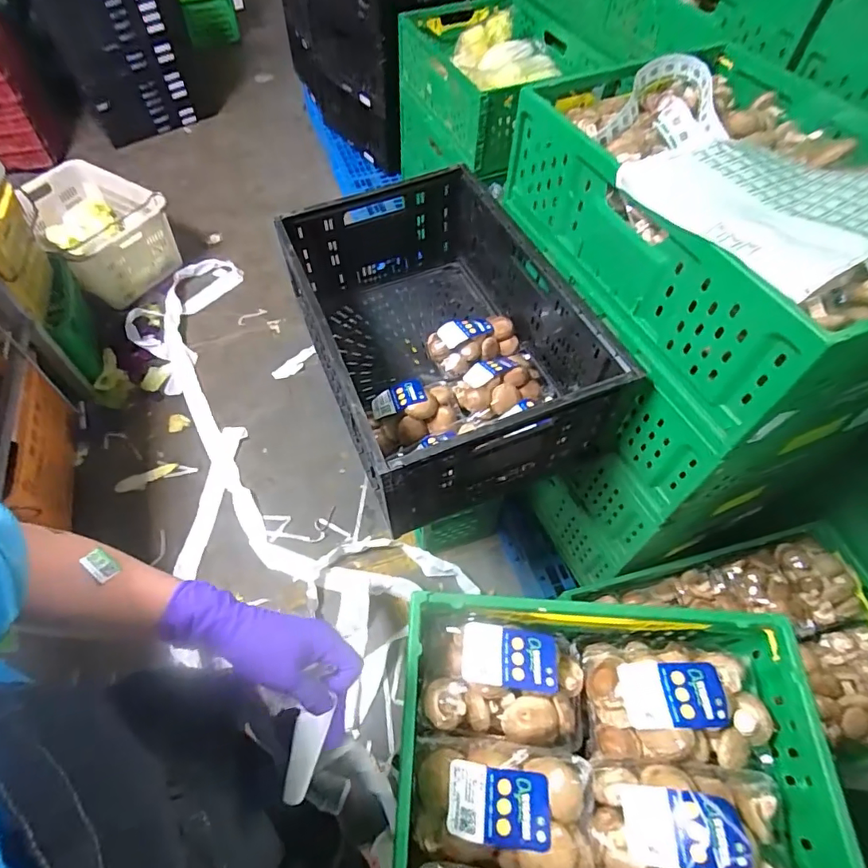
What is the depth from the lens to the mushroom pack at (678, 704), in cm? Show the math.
Edges: (585, 700), (771, 717)
Physical span across the line of sight ≈ 19.2 cm
Apparent span = √((771 - 585)² + (717 - 700)²) = 187 px
Focal length ≈ 500 px
Distance = focal length · physical span / apparent span = 500 · 19.2 / 187 = 51.3 cm
